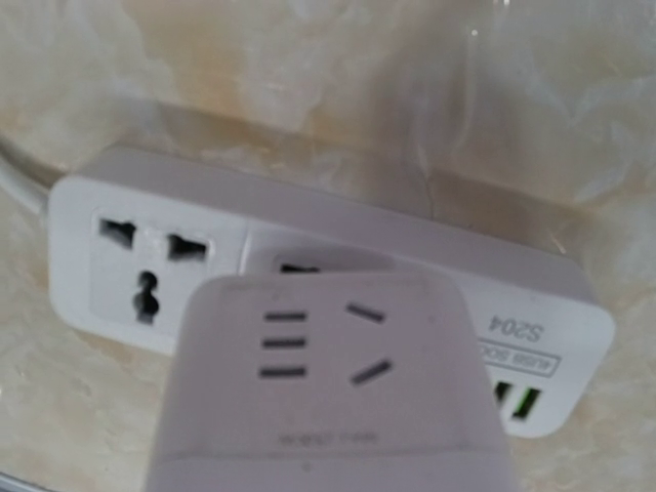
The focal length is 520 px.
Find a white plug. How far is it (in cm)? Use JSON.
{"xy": [342, 381], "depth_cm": 8.0}
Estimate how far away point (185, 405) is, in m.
0.075
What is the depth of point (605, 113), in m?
0.136
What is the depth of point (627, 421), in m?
0.182
